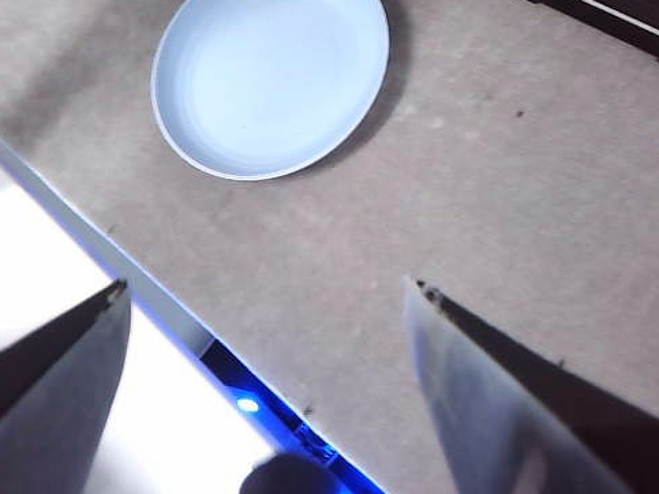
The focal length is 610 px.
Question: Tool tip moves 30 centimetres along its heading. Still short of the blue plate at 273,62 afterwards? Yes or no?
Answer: Yes.

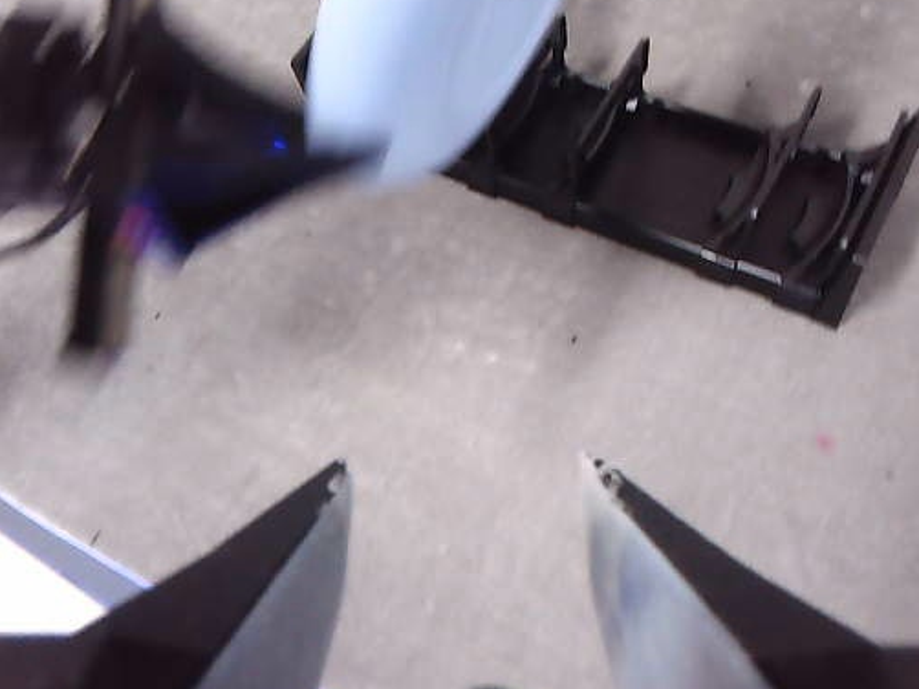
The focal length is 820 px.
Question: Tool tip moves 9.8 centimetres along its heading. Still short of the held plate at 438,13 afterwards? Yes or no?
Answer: Yes.

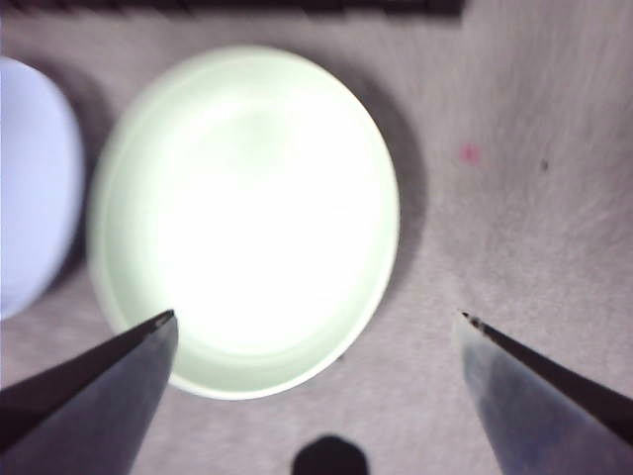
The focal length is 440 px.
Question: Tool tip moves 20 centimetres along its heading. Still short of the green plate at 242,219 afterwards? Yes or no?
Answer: No.

